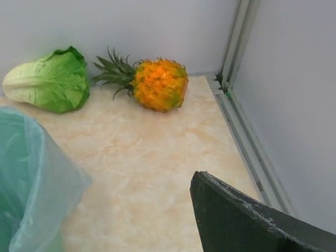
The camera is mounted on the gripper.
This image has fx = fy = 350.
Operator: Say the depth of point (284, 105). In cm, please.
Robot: Somewhere near 67.3 cm.
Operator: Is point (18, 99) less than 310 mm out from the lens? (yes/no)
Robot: No
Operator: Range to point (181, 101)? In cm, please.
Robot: About 70.8 cm from the camera.
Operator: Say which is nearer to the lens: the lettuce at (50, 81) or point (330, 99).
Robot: Point (330, 99), by the look of it.
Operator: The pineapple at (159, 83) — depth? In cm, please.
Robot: Estimated at 66.5 cm.
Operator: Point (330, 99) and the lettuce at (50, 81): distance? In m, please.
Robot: Straight line: 0.470 m.
